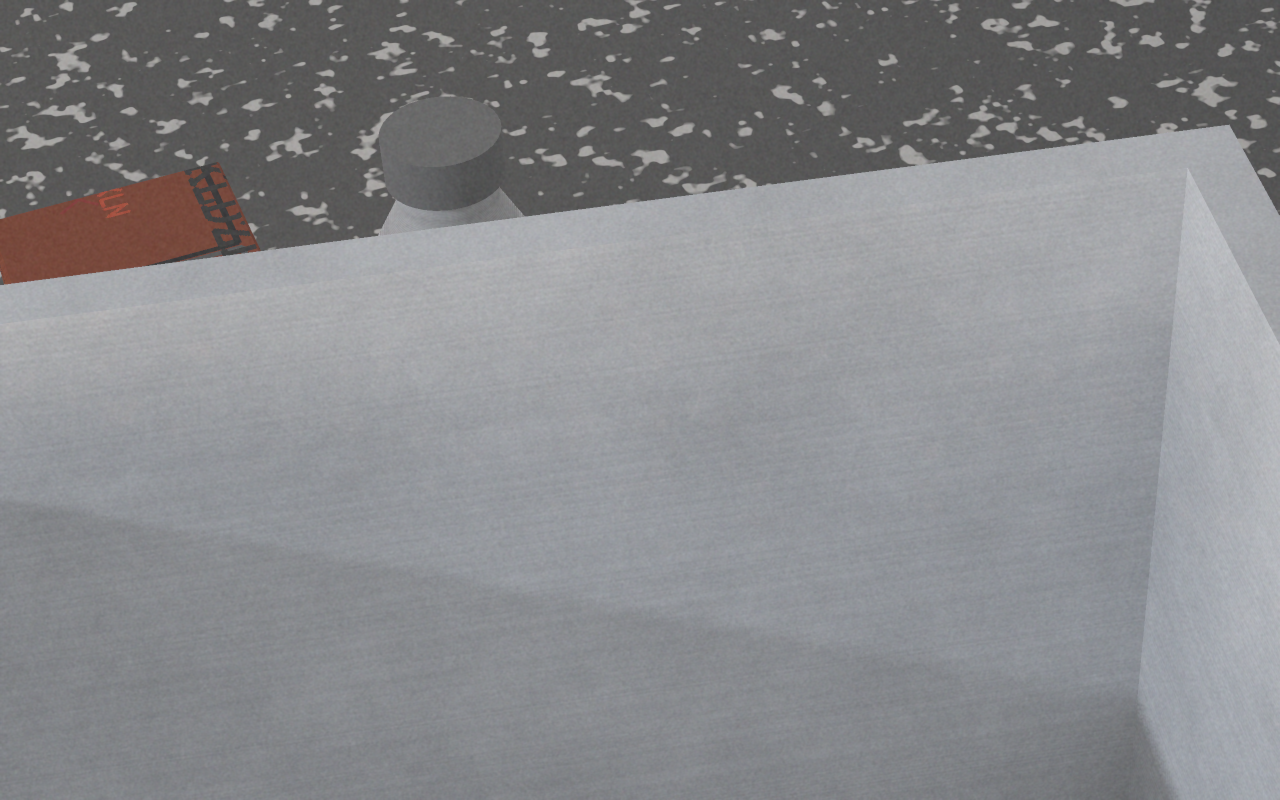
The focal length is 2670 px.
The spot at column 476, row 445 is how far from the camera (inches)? 23.7 inches
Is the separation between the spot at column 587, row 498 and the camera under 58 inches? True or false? true
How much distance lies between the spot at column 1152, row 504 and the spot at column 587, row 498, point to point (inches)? 5.5 inches
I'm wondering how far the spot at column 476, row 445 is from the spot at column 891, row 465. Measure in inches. 3.9 inches
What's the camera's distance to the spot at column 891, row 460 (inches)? 24.5 inches
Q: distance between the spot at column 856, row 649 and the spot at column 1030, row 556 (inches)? 1.9 inches
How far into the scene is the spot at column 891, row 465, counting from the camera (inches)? 24.5 inches
